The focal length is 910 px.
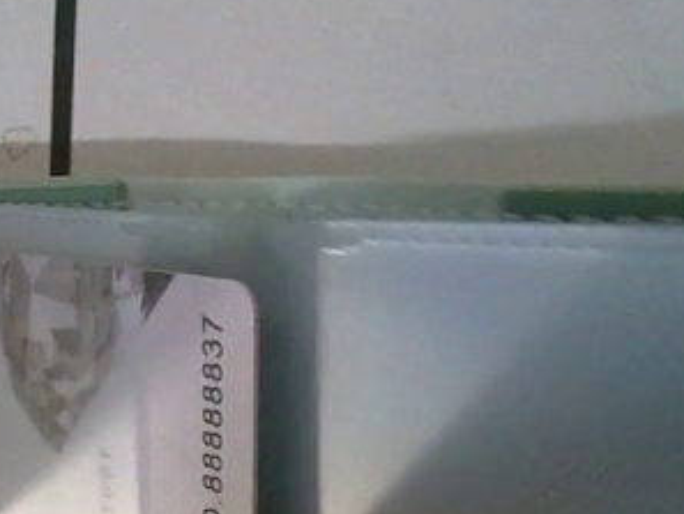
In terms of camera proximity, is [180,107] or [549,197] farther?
[180,107]

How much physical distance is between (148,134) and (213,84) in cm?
1.1

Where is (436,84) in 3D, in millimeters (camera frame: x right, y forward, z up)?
(9, 90, 16)

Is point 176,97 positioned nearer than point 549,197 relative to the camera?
No

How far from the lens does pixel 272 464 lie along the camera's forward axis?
0.290ft

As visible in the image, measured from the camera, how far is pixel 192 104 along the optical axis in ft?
0.343

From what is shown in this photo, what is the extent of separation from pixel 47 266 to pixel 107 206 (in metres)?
0.010

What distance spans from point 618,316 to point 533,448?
0.50 inches

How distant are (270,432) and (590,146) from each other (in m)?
0.039

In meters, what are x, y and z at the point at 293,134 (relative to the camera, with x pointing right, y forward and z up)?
(-0.005, 0.098, 0.013)

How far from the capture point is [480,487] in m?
0.079

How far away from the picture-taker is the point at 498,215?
8.7cm

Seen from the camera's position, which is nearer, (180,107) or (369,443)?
(369,443)

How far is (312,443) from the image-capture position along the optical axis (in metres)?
0.086

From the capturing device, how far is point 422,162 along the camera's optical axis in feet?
0.298

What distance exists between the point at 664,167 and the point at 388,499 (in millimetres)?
37

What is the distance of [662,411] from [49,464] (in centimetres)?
6.9

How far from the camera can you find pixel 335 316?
0.281 ft

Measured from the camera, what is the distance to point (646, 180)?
0.081 m

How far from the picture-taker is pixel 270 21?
0.325ft

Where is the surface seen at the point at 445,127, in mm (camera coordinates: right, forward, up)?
(9, 90, 12)
